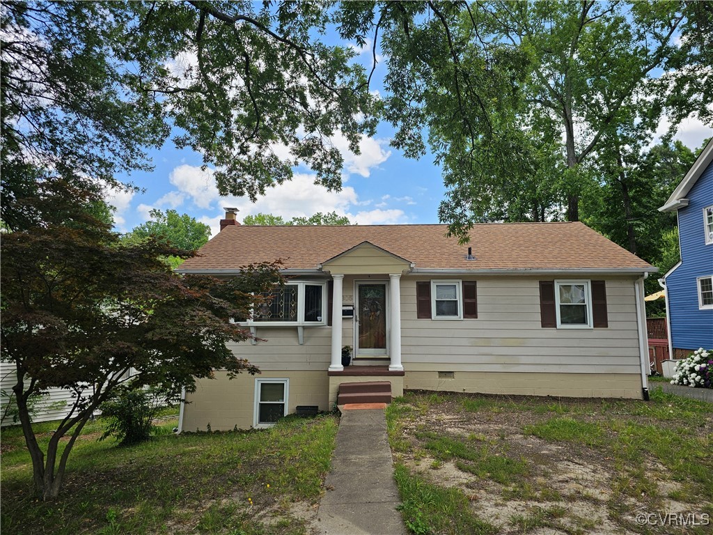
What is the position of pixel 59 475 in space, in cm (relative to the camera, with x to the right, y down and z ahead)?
(-355, 248, 462)

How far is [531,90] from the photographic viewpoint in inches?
797

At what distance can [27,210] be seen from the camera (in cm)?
548

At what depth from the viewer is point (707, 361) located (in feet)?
34.9

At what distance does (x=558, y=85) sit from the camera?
2078cm

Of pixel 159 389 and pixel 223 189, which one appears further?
pixel 223 189

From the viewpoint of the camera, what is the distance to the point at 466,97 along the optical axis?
6473mm

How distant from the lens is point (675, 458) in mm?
5051

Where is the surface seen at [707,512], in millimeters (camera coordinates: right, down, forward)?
(3426, 2387, 3768)

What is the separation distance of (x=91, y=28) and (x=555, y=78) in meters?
21.8

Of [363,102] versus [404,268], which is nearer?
[363,102]

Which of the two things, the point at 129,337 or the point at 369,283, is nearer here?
the point at 129,337

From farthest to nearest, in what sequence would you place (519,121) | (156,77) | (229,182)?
1. (519,121)
2. (229,182)
3. (156,77)

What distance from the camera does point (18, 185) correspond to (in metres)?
5.91

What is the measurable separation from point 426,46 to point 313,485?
20.0 ft

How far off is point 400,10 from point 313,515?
6240mm

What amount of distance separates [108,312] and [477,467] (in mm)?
5241

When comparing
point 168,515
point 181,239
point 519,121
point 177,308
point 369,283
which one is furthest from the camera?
point 181,239

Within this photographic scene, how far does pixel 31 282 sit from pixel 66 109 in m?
3.48

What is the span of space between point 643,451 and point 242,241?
10.1m

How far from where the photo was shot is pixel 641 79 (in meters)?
19.2

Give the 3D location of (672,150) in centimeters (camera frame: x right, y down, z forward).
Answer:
(2068, -768, 2530)

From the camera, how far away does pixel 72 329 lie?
183 inches
